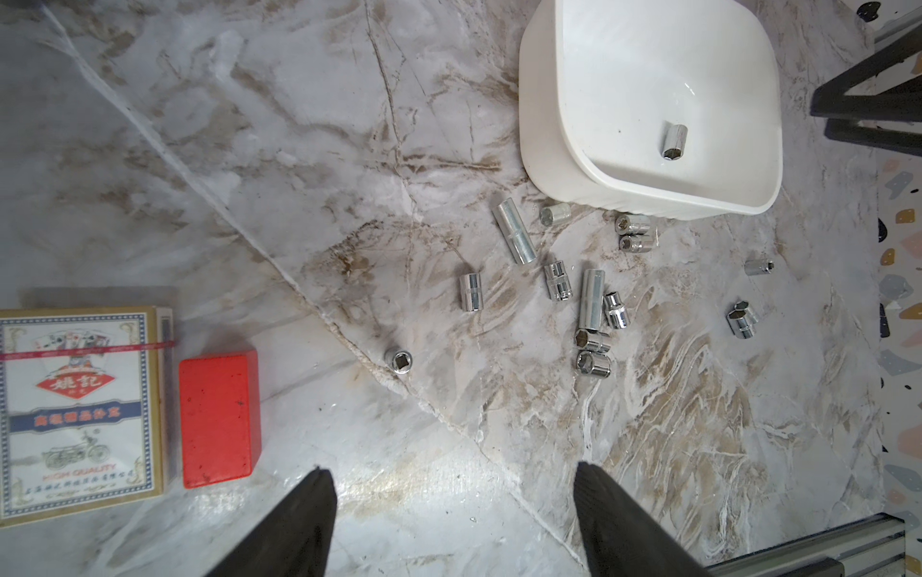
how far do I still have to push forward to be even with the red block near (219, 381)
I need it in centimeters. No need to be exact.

6 centimeters

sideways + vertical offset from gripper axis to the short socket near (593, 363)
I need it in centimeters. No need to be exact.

11 centimeters to the right, 7 centimeters down

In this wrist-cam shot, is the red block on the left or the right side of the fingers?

Left

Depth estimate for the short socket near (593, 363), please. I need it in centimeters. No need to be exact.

26 centimeters

